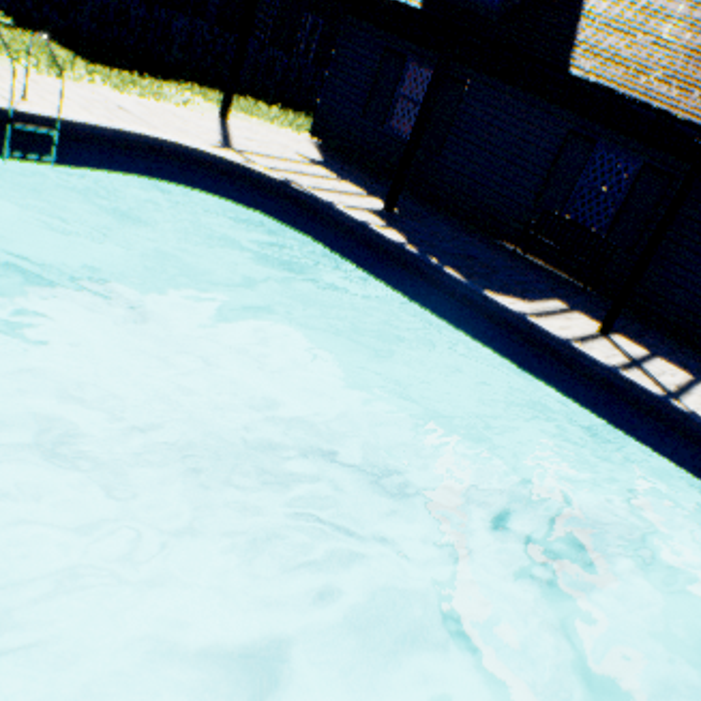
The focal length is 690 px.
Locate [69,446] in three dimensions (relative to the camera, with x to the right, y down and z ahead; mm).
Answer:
(-3207, 1166, 8002)

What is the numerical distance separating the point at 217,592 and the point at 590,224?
11452 mm

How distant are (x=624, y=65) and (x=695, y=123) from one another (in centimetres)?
211

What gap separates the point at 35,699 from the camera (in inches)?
200

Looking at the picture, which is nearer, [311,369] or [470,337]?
[470,337]

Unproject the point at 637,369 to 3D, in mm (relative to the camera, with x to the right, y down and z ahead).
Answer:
(4343, 341, 10151)

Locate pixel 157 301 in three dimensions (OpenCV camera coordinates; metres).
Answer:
(-3.34, -0.76, 12.48)

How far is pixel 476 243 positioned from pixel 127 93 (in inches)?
294

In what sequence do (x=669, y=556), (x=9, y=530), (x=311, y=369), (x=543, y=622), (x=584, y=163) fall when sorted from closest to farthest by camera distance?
1. (x=9, y=530)
2. (x=543, y=622)
3. (x=669, y=556)
4. (x=311, y=369)
5. (x=584, y=163)

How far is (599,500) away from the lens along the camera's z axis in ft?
31.9

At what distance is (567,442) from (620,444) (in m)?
0.79

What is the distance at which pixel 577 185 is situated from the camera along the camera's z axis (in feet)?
47.8

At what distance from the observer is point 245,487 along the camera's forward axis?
8.42 metres

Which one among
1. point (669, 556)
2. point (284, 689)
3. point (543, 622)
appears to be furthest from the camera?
point (669, 556)

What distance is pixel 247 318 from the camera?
521 inches

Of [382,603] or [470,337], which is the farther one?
[470,337]

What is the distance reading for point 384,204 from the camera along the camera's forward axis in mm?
13666

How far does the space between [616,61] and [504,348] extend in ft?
24.4

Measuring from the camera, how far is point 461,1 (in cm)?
1604

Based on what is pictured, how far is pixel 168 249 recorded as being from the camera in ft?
42.2

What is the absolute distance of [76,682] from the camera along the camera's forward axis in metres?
5.31

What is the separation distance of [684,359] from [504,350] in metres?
3.91

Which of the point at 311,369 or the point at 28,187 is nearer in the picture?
the point at 28,187
